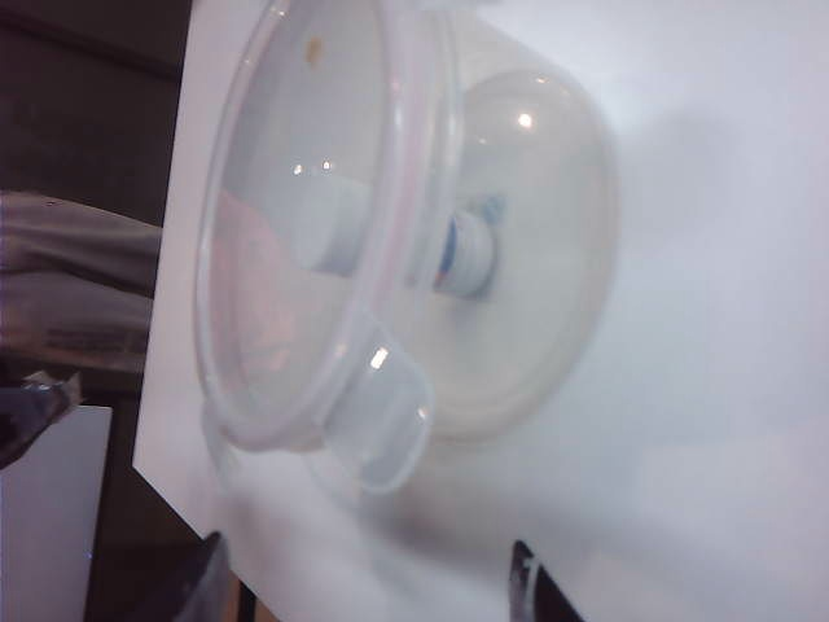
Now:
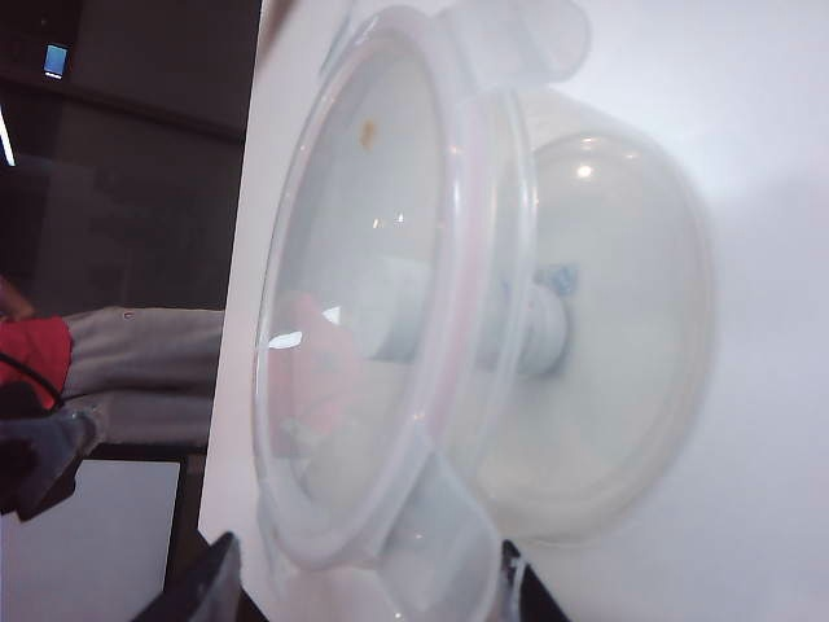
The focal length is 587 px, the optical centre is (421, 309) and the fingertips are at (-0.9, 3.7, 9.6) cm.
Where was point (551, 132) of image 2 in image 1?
[487, 69]
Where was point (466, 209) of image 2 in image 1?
[406, 126]
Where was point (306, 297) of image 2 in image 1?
[249, 210]
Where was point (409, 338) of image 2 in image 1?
[349, 251]
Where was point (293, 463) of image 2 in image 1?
[239, 367]
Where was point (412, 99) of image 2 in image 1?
[356, 21]
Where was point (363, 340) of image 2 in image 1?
[305, 250]
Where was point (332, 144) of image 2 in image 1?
[277, 62]
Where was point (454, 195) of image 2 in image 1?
[395, 112]
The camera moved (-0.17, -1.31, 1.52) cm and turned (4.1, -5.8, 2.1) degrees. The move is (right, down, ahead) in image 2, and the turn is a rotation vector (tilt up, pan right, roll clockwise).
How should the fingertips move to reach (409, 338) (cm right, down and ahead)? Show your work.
Same point in image 1: (349, 251)
Lens distortion: small
Without the rotation = (349, 251) rotated by (-4.1, 5.8, -2.1) degrees = (408, 295)
Disparity in y = 295 - 338 = -43 px
Pixels from centre = 295 - 309 = -14 px
Depth = (focal length * move down - pixels from centre * move ahead) / disparity = (587 * (-1.31) - (-14) * 1.52) / (-43) = (-768.97 - (-21.28)) / (-43) = -747.69 / (-43) = 17.4 cm
Right of the camera = (x - centre x) * depth / focal length = (409 - 421) * 17.4 / 587 = -0.4 cm
Down from the camera = (y - centre y) * depth / focal length = (338 - 309) * 17.4 / 587 = 0.9 cm
Offset = (right, down, depth) - fingertips = (-0.4, 0.9, 17.4) - (-0.9, 3.7, 9.6) = (0.5, -2.8, 7.8) cm
Between the fingers? no
